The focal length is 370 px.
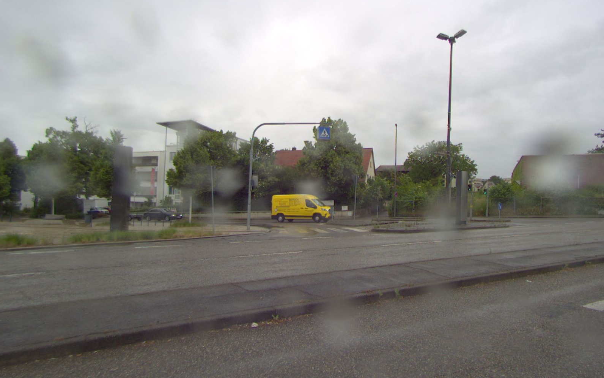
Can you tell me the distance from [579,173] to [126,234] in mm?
80047

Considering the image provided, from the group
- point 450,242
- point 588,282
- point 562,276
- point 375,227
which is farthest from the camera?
point 375,227

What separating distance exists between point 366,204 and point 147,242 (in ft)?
131

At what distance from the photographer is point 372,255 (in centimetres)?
924

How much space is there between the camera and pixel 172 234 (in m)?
14.1

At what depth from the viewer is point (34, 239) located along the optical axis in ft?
36.9

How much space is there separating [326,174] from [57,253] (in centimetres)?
3545

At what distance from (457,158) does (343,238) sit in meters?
73.6

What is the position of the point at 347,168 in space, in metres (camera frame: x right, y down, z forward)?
(5.33, -2.30, 44.02)

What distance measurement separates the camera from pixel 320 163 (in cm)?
4257

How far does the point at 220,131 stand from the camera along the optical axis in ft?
171

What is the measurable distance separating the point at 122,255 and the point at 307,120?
16404mm

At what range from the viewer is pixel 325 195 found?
46692mm

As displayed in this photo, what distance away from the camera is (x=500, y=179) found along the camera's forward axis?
40832 millimetres

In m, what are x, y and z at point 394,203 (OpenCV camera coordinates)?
(10.52, 1.65, 42.95)

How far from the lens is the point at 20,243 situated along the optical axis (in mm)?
10666

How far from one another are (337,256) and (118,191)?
17.7 m

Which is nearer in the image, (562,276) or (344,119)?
(562,276)

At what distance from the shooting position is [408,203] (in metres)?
42.8

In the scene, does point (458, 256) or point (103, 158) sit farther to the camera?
point (103, 158)

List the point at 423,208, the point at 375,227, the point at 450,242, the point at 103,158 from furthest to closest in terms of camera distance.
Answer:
the point at 423,208 > the point at 103,158 > the point at 375,227 > the point at 450,242

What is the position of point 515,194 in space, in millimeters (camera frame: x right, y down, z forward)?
(23246, 554, 41109)

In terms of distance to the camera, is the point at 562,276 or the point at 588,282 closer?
the point at 588,282
